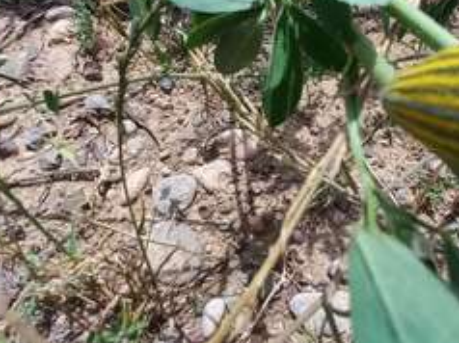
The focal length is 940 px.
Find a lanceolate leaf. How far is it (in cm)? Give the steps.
Position in the image: (282, 74)
Opposite edges: (278, 124), (288, 16)
Span in the image = √((288 − 278)² + (124 − 16)²) = 108 px
Physical span ≈ 1.4 cm
Distance = focal length × physical span ÷ span in the image = 940 × 1.4 ÷ 108 = 12.2 cm
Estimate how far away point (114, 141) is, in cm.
15.5
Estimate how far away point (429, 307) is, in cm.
7.5
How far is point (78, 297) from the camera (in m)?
0.131
